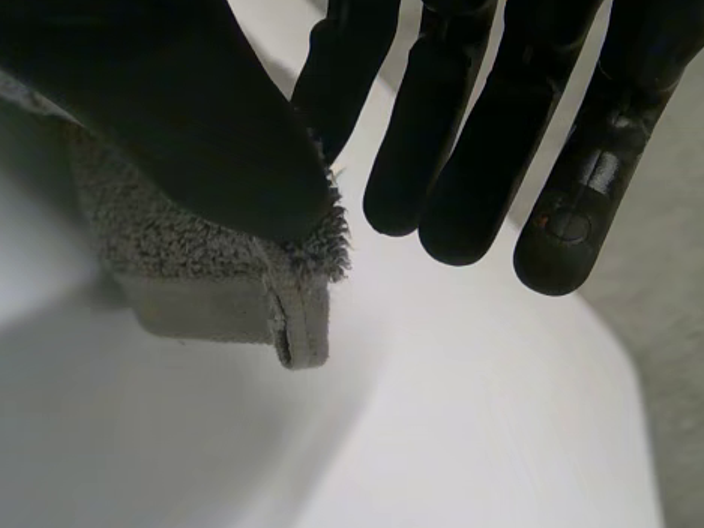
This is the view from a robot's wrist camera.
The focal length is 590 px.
The surface at (234, 462) appears at a camera distance of 0.196 m.
The camera sees the surface at (377, 420) at a depth of 0.261 m.
The z-distance from the camera to the surface at (99, 426) is 0.172 m.
By my estimate, the surface at (344, 291) is 0.307 m from the camera.
Seen from the camera, the surface at (673, 369) lies at a depth of 0.650 m.
Going straight from the surface at (99, 426) to the surface at (581, 345) covers 0.474 m.
The surface at (581, 345) has a depth from the camera of 0.546 m.
